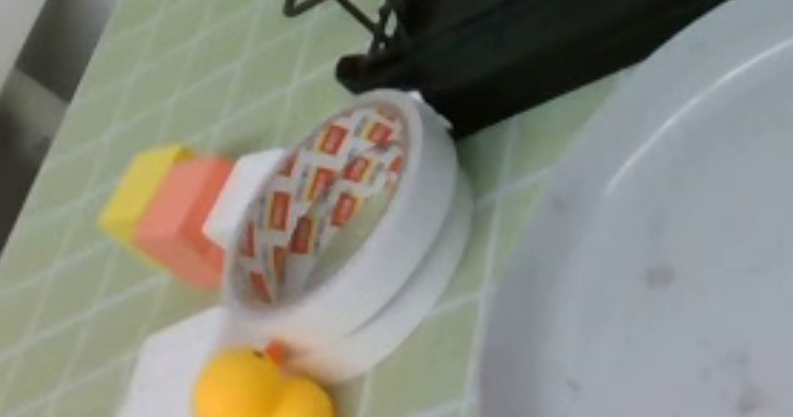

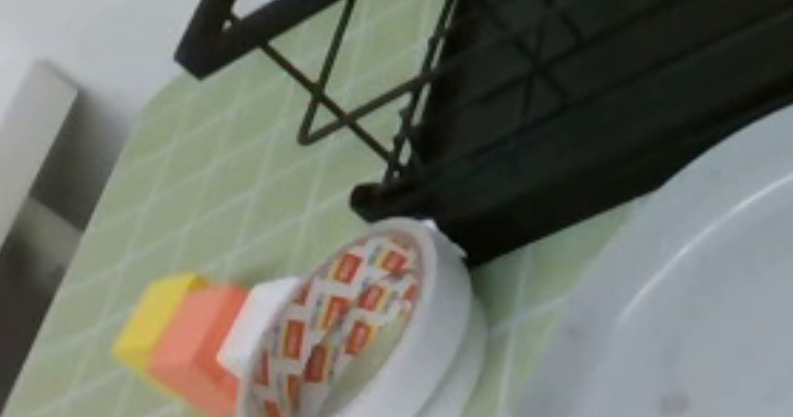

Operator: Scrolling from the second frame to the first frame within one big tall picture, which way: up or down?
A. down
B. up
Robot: A
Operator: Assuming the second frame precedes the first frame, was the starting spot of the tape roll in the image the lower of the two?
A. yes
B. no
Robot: A
